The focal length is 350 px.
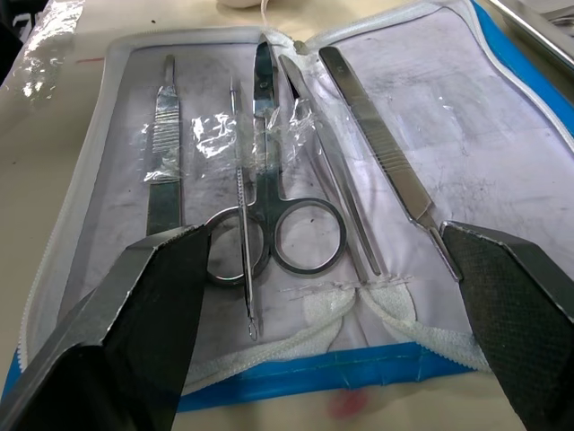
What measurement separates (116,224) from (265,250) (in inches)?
1.96

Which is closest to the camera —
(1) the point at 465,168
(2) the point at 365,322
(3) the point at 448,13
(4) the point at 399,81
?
(2) the point at 365,322

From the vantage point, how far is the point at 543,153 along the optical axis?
0.384 feet

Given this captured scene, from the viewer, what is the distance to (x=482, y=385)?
0.266ft

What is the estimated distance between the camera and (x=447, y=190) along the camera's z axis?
0.11 metres

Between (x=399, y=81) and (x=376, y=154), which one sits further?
(x=399, y=81)

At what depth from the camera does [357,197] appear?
11.2 centimetres

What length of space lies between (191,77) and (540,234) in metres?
0.14

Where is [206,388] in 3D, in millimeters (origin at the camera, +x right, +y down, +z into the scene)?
(-20, 42, 84)

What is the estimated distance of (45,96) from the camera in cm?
16.3

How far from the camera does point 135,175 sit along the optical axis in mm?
124

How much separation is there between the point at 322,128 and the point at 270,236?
4.9cm

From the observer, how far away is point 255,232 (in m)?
0.11

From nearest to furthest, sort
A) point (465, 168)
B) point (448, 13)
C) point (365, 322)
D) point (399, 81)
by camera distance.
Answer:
point (365, 322) → point (465, 168) → point (399, 81) → point (448, 13)

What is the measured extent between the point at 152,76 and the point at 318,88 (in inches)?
3.08

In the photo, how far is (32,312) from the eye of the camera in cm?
9.3

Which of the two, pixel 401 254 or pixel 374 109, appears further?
pixel 374 109

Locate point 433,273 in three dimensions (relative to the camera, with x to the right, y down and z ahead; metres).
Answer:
(0.039, 0.016, 0.095)

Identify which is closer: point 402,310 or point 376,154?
point 402,310

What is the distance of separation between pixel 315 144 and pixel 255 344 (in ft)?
0.23

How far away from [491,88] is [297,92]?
78 millimetres

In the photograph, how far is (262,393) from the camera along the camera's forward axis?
0.08 m

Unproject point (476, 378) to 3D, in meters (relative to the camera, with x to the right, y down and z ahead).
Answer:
(0.044, 0.039, 0.082)
